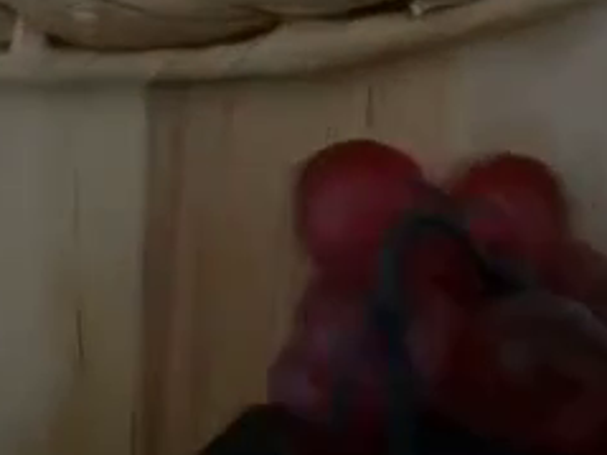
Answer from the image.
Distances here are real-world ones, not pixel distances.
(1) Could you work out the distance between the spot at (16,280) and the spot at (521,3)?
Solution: Roughly 0.09 m in a straight line.
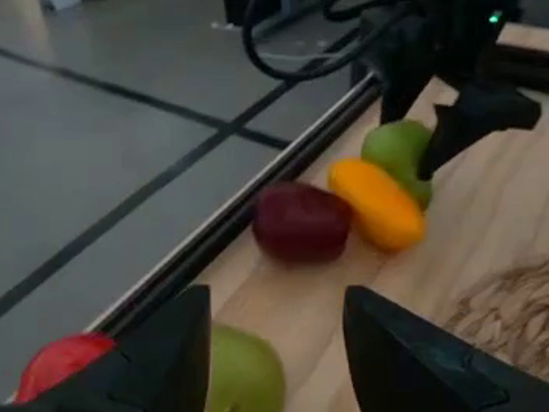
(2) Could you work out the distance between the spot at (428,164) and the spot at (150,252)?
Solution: Roughly 1.32 m in a straight line.
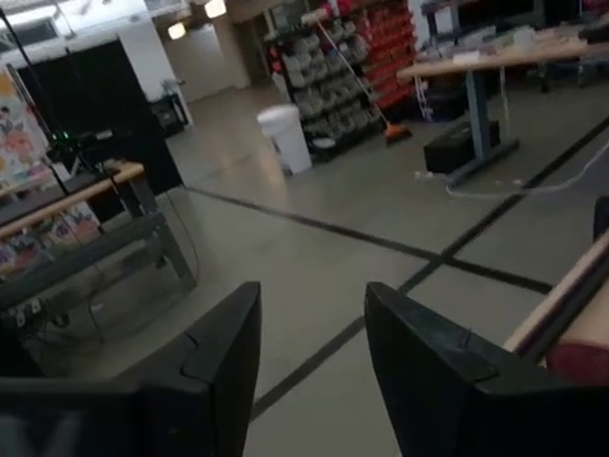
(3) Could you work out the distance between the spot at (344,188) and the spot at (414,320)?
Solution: Roughly 3.33 m in a straight line.
